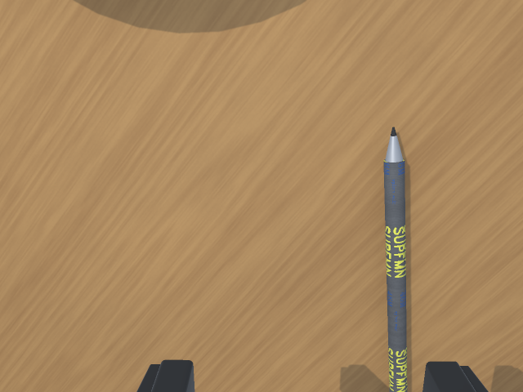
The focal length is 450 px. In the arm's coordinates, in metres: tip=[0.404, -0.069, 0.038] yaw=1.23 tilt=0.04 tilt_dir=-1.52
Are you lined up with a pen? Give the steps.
Pen: at (395, 264)
Where the gripper would land: (298, 246)
Offset right in the picture ≈ 0.037 m
Offset up in the picture ≈ -0.003 m
Picture right, in the arm's axes = (cos(yaw), sin(yaw)) = (cos(1.23), sin(1.23)) = (0.334, 0.942)
Picture up, in the arm's axes = (-sin(yaw), cos(yaw)) = (-0.942, 0.334)
Move = offset right × picture right + offset up × picture up = 0.037 × (0.334, 0.942) + (-0.003) × (-0.942, 0.334) = (0.015, 0.034) m
Goal = tip + move = (0.404, -0.069) + (0.015, 0.034) = (0.419, -0.035) m
Distance to move = √(0.015² + 0.034²) = 0.037 m
Lined up (within 0.02 m)? 0.037 ≥ 0.02, so no
